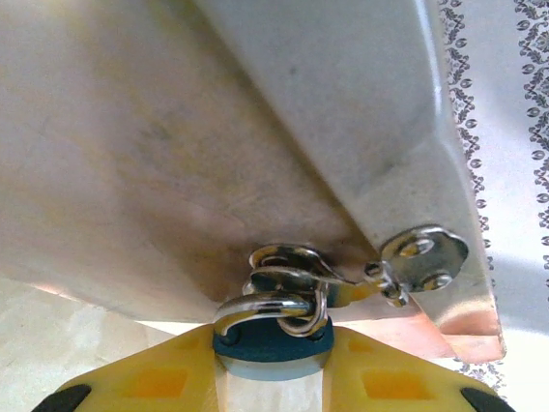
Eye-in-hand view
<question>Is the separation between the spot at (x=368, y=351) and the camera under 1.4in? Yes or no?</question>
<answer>no</answer>
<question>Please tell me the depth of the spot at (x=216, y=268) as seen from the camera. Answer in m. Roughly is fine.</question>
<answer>about 0.09m</answer>
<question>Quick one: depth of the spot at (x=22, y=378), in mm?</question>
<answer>about 107mm</answer>
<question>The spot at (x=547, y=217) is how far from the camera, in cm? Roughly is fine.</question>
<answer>about 52cm</answer>
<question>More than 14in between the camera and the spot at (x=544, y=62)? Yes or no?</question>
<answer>yes</answer>
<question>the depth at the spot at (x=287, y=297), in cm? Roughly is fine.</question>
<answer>about 7cm</answer>
